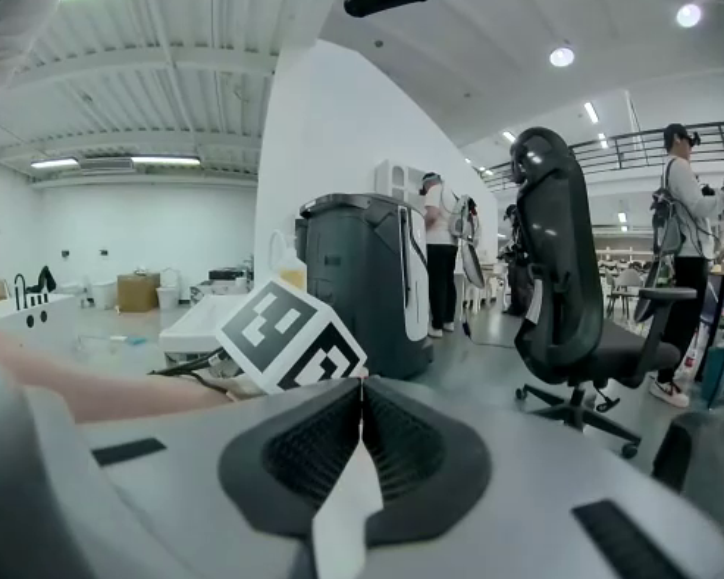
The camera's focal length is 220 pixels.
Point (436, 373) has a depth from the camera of 1.37 m.
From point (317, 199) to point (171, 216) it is 4.42 m.
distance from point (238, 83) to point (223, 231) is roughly 3.00 m
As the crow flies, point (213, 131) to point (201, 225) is 1.99 m.
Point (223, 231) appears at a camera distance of 4.00 m.
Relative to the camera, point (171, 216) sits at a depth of 3.46 m.
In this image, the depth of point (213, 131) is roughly 2.44 m.
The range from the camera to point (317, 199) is 1.05 m.
